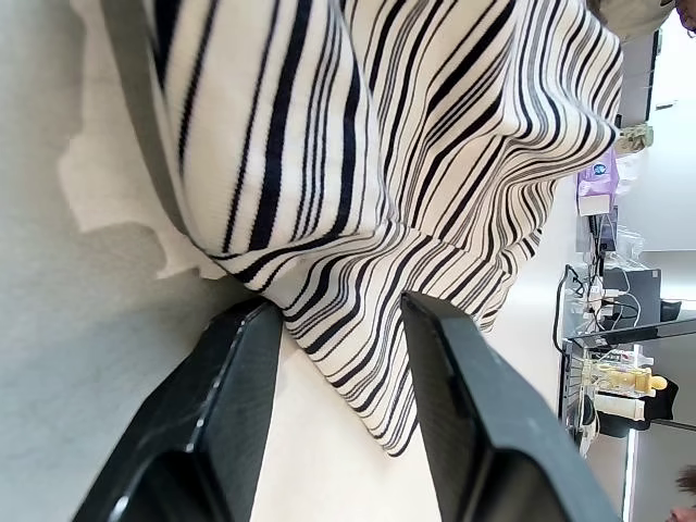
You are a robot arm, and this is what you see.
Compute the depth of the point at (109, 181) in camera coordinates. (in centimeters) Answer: Estimated at 6.8 centimeters.
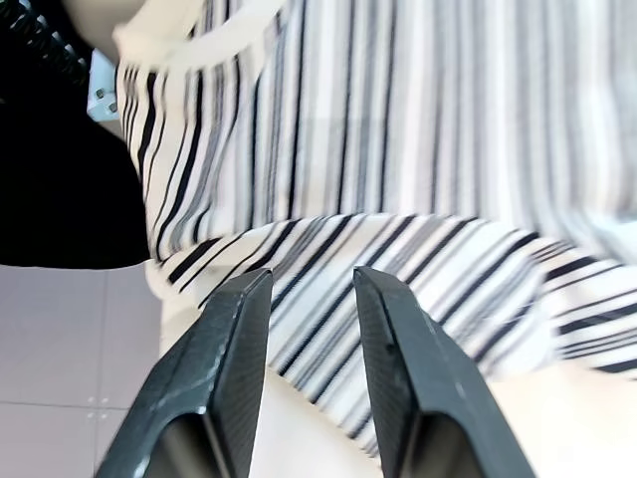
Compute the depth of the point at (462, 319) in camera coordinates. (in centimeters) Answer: Estimated at 12.8 centimeters.
